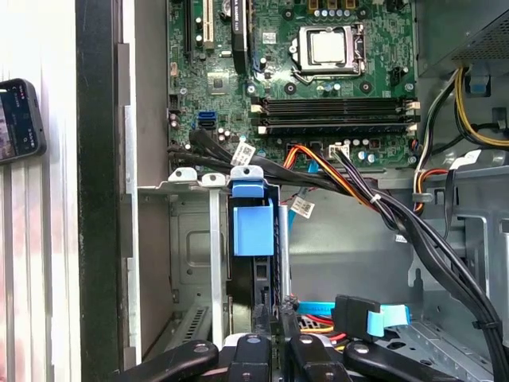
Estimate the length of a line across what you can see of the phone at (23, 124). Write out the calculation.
Physical size ≈ 7.7 cm
Edges: (23, 79), (23, 157)
Size in the image = 157 − 79 = 78 px
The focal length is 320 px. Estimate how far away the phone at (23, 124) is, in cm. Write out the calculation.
Depth = focal length × physical size / size in the image = 320 × 7.7 / 78 = 31.6 cm
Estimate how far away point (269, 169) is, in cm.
24.0
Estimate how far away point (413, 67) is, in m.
0.32
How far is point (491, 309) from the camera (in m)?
0.19
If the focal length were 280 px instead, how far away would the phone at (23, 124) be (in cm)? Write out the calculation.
Depth = focal length × physical size / size in the image = 280 × 7.7 / 78 = 27.6 cm
